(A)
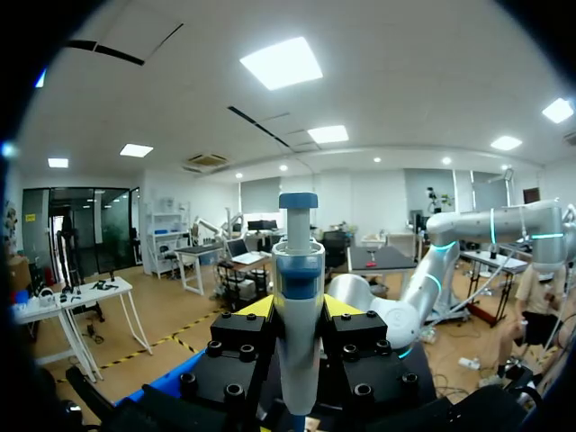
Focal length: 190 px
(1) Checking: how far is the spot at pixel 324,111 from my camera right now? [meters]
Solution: 2.18 m
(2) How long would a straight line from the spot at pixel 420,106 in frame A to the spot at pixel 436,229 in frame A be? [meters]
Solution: 2.27 m
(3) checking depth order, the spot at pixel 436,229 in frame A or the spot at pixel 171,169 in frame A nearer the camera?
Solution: The spot at pixel 436,229 in frame A
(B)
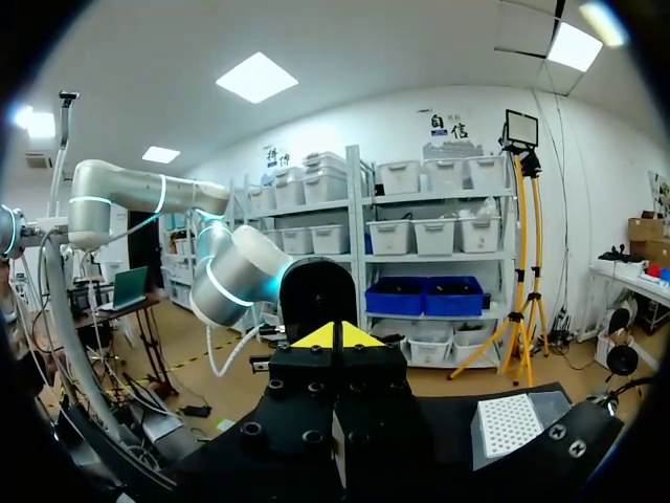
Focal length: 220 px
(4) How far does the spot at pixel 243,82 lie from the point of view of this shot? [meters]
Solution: 1.52 m
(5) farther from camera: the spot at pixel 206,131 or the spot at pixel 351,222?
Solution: The spot at pixel 206,131
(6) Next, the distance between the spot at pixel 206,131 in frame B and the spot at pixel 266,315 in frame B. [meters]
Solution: 2.58 m
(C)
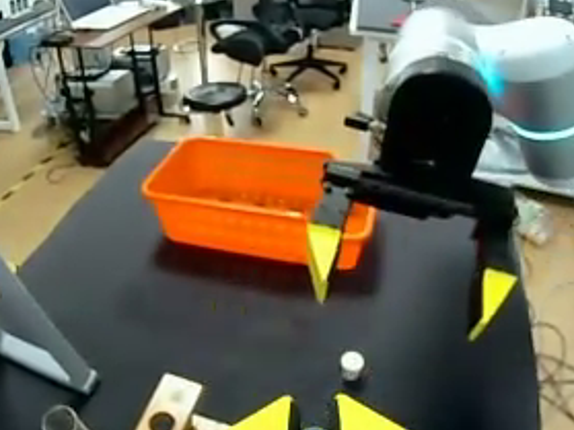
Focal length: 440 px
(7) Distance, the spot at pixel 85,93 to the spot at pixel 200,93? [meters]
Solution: 0.61 m
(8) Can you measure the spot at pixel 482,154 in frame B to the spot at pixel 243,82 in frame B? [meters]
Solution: 2.33 m
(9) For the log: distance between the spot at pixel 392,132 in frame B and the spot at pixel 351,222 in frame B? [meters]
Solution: 1.11 m
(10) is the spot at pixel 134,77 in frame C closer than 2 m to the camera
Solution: Nope
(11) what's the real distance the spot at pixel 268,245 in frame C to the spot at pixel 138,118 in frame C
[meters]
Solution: 2.30 m
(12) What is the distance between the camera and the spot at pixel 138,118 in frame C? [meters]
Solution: 2.56 m
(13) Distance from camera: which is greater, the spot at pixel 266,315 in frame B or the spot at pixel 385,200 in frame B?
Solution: The spot at pixel 266,315 in frame B
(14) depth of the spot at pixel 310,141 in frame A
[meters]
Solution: 3.30 m
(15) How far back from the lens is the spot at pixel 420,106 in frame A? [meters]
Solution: 1.71 m
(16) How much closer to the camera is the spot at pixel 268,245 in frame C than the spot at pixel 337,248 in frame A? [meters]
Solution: 2.75 m
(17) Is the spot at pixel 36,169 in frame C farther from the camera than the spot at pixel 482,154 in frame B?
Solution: Yep
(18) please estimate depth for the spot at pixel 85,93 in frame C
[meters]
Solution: 2.01 m
